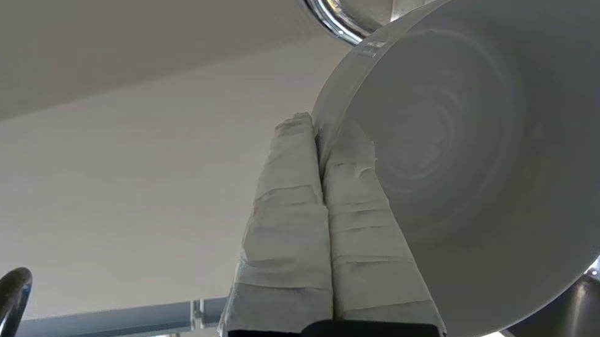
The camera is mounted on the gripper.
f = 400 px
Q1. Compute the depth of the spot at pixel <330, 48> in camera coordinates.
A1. 585 mm.

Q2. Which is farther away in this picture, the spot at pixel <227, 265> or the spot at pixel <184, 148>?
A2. The spot at pixel <227, 265>.

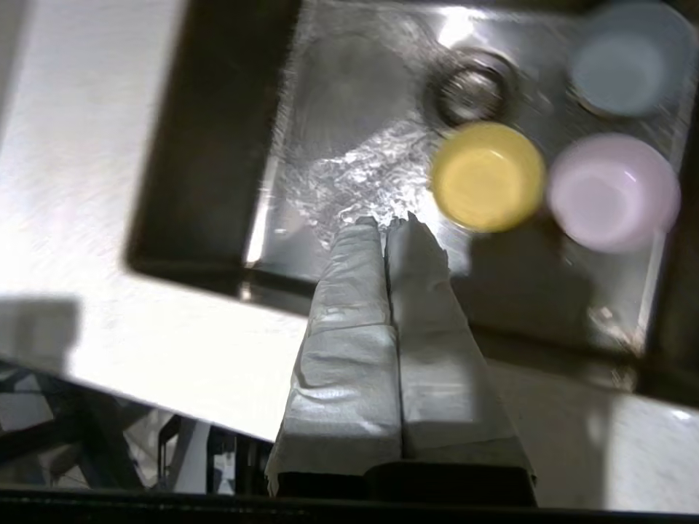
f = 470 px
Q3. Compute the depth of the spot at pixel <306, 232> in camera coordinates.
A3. 588 mm.

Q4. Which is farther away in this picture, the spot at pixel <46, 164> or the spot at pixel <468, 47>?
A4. The spot at pixel <468, 47>.

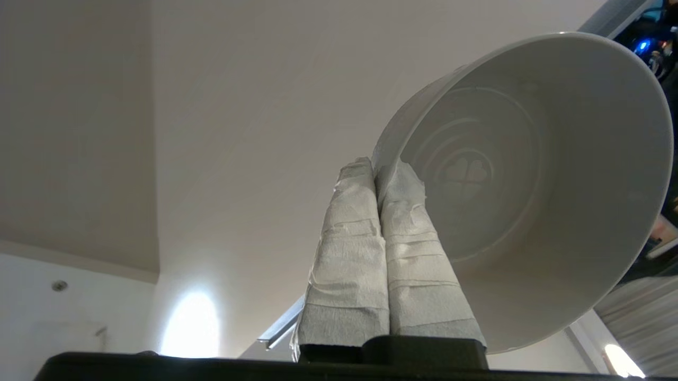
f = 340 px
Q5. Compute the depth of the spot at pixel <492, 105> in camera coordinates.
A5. 152 mm.

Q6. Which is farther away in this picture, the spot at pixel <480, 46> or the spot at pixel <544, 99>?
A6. The spot at pixel <480, 46>.

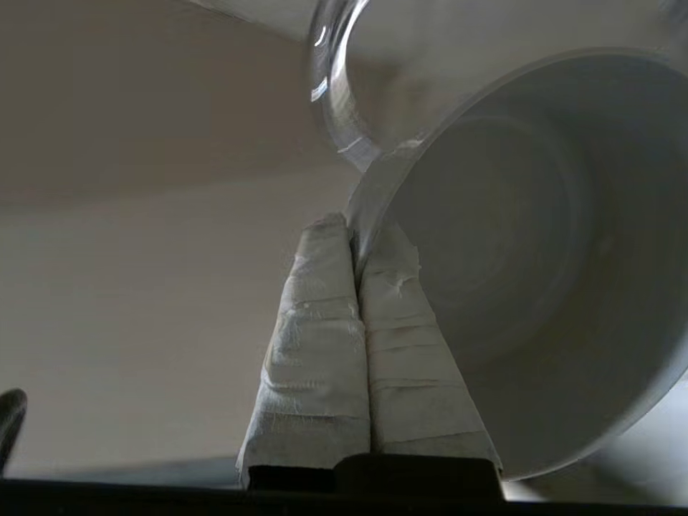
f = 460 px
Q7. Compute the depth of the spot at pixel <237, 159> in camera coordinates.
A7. 594 mm.

